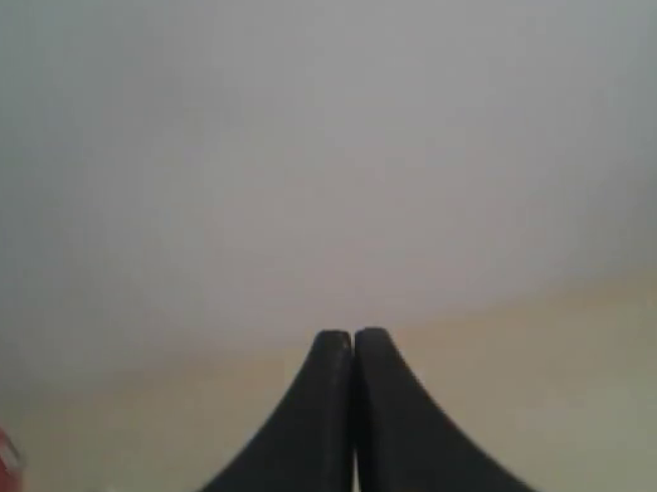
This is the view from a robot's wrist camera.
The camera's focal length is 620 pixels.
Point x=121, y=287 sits 24.1 inches from the camera.
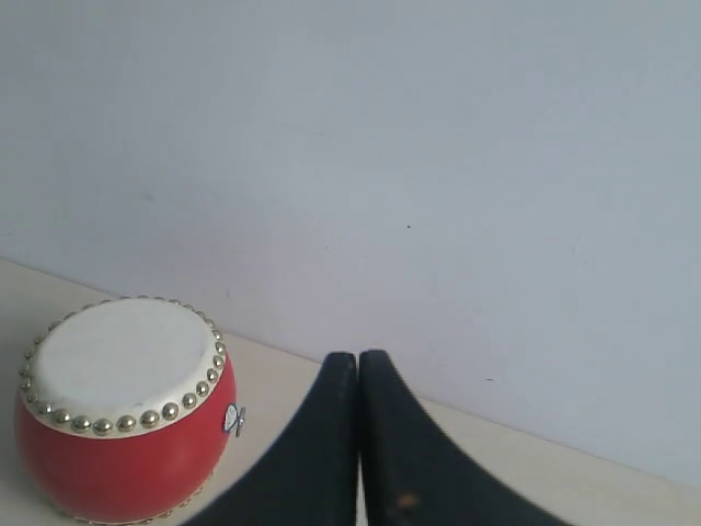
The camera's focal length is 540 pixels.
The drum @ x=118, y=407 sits 12.3 inches from the camera.
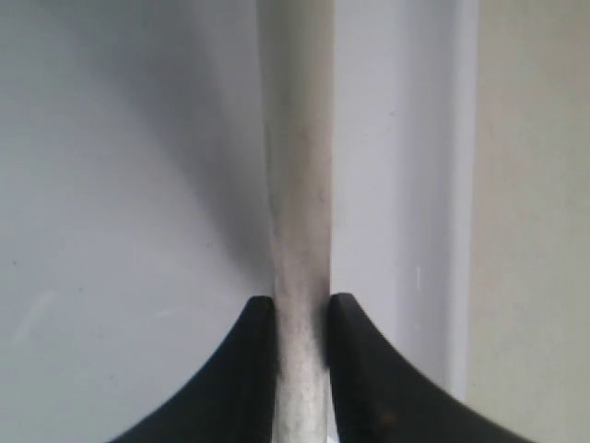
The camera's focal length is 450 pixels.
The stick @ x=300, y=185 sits 4.1 inches from the camera.
